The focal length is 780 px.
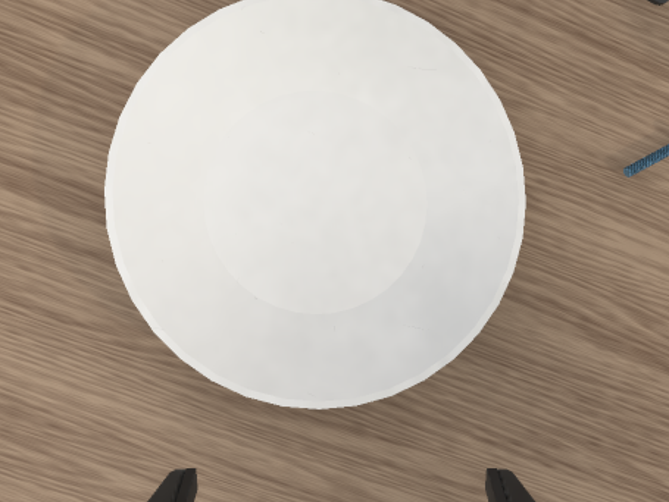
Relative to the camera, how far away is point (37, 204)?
323 mm

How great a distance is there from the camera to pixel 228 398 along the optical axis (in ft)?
1.079

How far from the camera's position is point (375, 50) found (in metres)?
0.328

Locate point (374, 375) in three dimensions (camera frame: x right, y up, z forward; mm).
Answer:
(16, -50, 317)

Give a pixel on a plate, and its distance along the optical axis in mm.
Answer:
(315, 198), 333 mm

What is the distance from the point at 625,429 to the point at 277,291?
168 millimetres

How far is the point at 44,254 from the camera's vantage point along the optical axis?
322 millimetres

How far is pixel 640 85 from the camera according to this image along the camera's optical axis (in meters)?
0.358

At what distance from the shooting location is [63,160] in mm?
325

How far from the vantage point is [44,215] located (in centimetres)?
32.3

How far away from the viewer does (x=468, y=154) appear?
13.06 inches

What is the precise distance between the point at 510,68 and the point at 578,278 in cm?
9.9

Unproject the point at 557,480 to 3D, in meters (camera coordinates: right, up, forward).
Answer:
(0.099, -0.102, 0.345)
